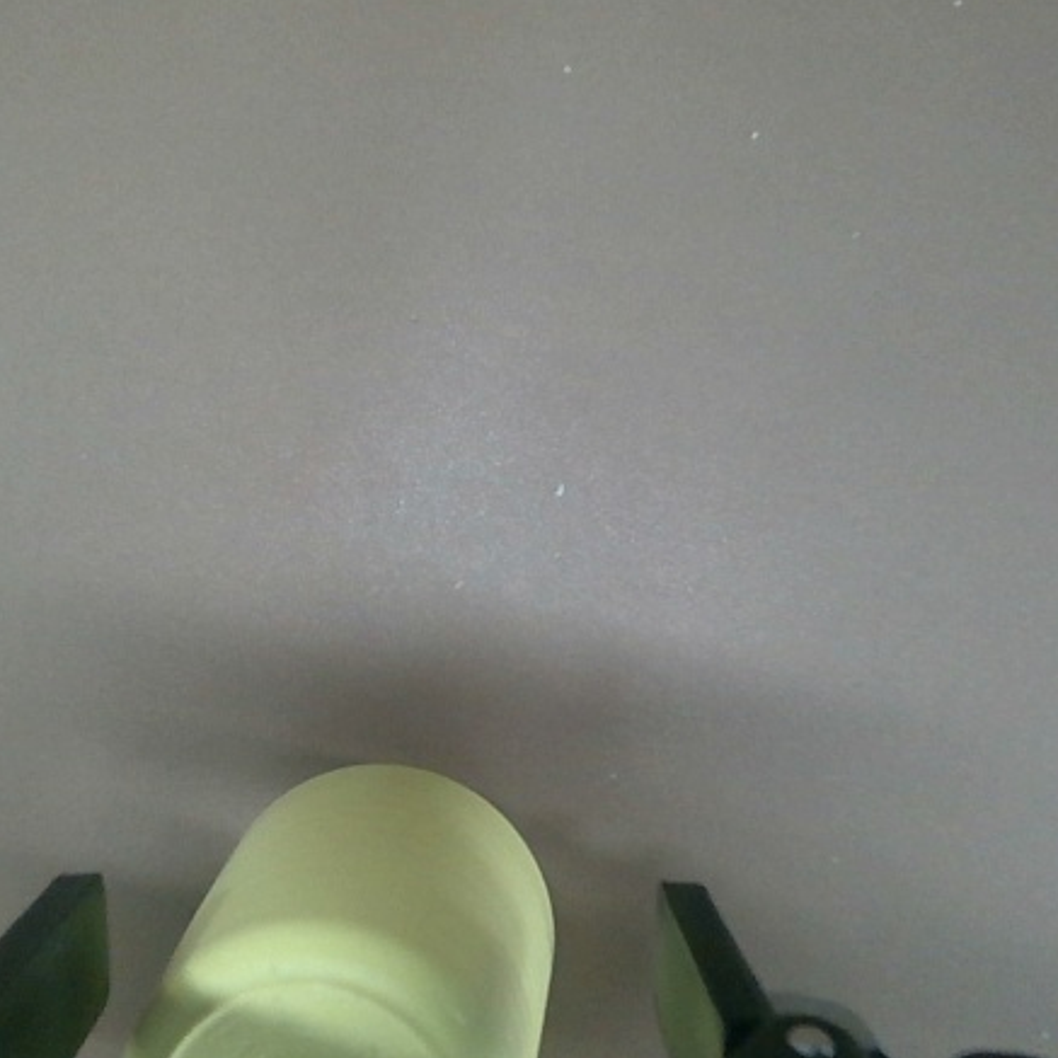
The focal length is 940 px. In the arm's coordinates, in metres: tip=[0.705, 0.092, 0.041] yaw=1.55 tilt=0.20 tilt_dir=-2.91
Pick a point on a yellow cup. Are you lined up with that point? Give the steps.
Yellow cup: pixel (349, 986)
Where the gripper would land: (389, 906)
Gap right in the picture ≈ -0.001 m
Gap up in the picture ≈ 0.001 m
Picture right, in the arm's axes = (cos(yaw), sin(yaw)) = (cos(1.55), sin(1.55)) = (0.021, 1.000)
Picture up, in the arm's axes = (-sin(yaw), cos(yaw)) = (-1.000, 0.021)
Move = gap right · picture right + gap up · picture up = -0.001 · (0.021, 1.000) + 0.001 · (-1.000, 0.021) = (-0.001, -0.001) m
New position = tip + move = (0.705, 0.092) + (-0.001, -0.001) = (0.704, 0.091) m
Distance to move = √((-0.001)² + (-0.001)²) = 0.001 m
Lined up (within 0.02 m)? 0.001 < 0.02, so yes
